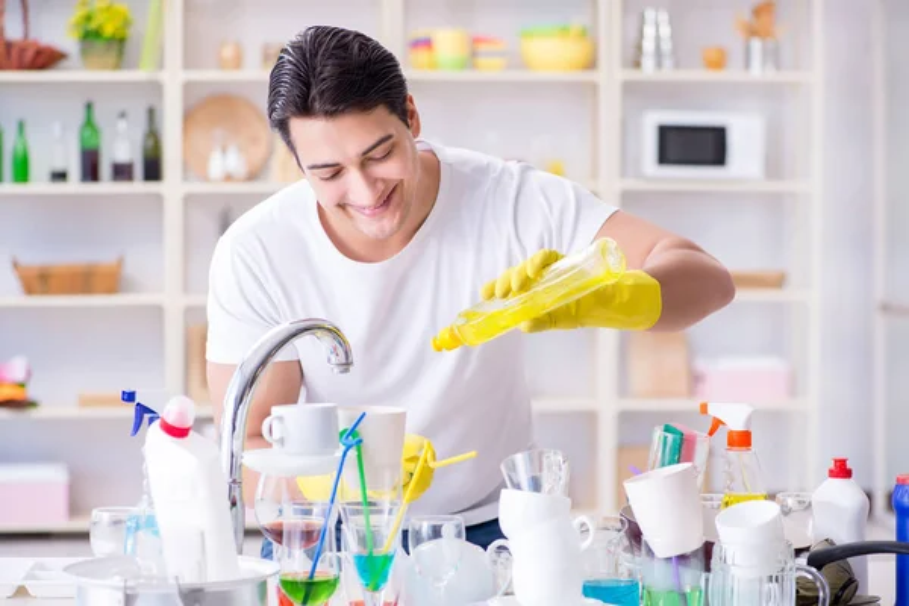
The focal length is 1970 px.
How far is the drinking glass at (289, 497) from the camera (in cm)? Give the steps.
Opposite edges: (269, 476), (269, 557)
Real span ≈ 12.5 cm
Apparent span = 557 − 476 = 81 px
Distance from the camera = focal length × real span ÷ apparent span = 1970 × 12.5 ÷ 81 = 304.0 cm
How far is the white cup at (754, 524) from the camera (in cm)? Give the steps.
Opposite edges: (715, 526), (783, 519)
Real span ≈ 10.1 cm
Apparent span = √((783 − 715)² + (526 − 519)²) = 68 px
Distance from the camera = focal length × real span ÷ apparent span = 1970 × 10.1 ÷ 68 = 292.6 cm
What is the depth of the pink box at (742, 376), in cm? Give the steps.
Opposite edges: (695, 379), (790, 379)
Real span ≈ 36.9 cm
Apparent span = 790 − 695 = 95 px
Distance from the camera = focal length × real span ÷ apparent span = 1970 × 36.9 ÷ 95 = 765.2 cm
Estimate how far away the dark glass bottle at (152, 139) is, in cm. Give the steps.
Opposite edges: (152, 106), (151, 181)
Real span ≈ 28.8 cm
Apparent span = √((152 − 151)² + (181 − 106)²) = 75 px
Distance from the camera = focal length × real span ÷ apparent span = 1970 × 28.8 ÷ 75 = 756.5 cm
